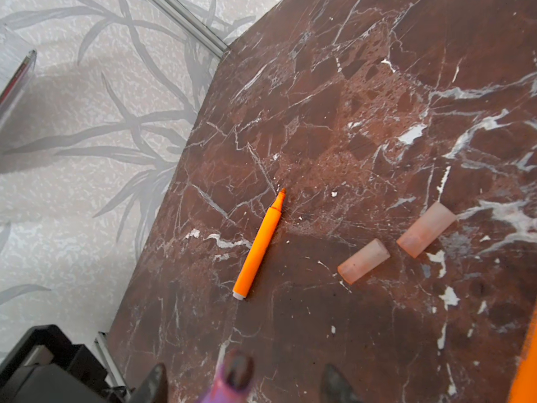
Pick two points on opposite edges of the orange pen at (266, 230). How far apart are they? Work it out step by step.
True size ≈ 12.0 cm
Edges: (237, 298), (284, 190)
Size in the image = sqrt((284 - 237)^2 + (298 - 190)^2) = 118 px
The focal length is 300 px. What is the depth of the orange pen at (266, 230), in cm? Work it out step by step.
Depth = focal length * true size / size in the image = 300 * 12.0 / 118 = 30.5 cm
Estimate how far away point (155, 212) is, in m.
0.75
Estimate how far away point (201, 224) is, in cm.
48.6
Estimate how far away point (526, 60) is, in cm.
20.1
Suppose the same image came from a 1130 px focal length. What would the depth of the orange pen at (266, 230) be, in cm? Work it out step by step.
Depth = focal length * true size / size in the image = 1130 * 12.0 / 118 = 114.9 cm
